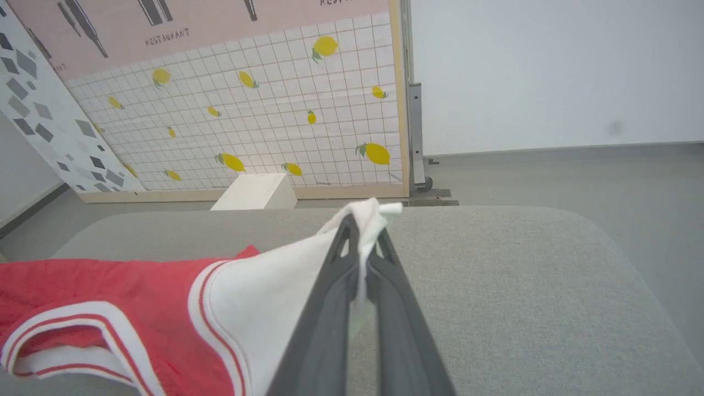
Question: Taking 9.5 inches as the threshold, is the surface at (408, 235) beyond it from the camera?
Answer: yes

Question: Taking 20 inches as the threshold, is the surface at (77, 159) beyond it from the camera?
Answer: yes

Question: Taking 9.2 inches as the threshold, is the surface at (451, 289) beyond it from the camera?
Answer: yes

Question: Taking 70 inches as the threshold, is the surface at (318, 26) beyond it from the camera?
Answer: no

Question: Taking 30 inches as the threshold, is the surface at (289, 213) beyond it from the camera?
Answer: no

